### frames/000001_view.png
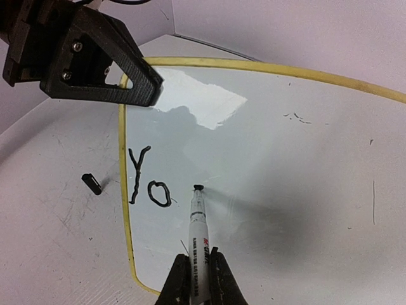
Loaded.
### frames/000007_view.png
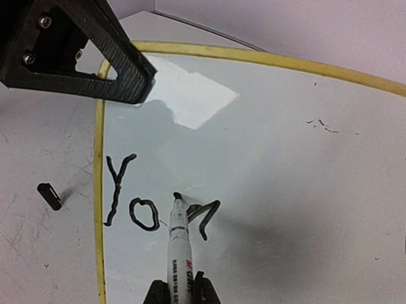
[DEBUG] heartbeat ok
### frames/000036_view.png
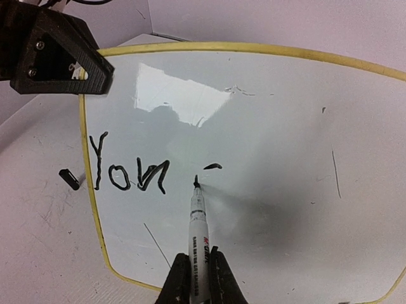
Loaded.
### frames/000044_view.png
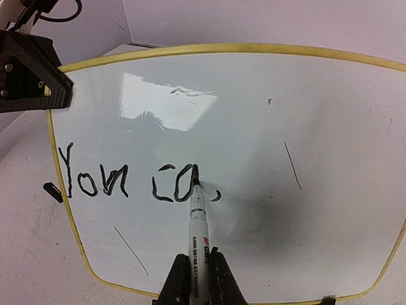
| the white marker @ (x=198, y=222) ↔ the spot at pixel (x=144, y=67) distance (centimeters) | 8.9 |
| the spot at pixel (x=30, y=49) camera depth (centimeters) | 11.7 |
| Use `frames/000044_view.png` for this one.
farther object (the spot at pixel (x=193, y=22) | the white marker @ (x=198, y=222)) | spot at pixel (x=193, y=22) |
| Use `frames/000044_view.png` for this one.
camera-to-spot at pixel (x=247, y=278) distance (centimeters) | 14.7 |
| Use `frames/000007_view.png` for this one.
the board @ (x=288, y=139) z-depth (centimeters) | 11.4 |
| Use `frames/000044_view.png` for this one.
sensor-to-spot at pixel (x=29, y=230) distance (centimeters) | 25.3 |
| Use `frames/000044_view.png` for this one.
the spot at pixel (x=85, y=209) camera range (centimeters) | 15.2 |
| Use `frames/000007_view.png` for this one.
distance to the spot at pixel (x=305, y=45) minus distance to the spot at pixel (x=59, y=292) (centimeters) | 28.1 |
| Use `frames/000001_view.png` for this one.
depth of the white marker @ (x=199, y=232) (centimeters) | 9.8 |
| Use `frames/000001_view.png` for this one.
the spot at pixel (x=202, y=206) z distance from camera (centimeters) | 11.9 |
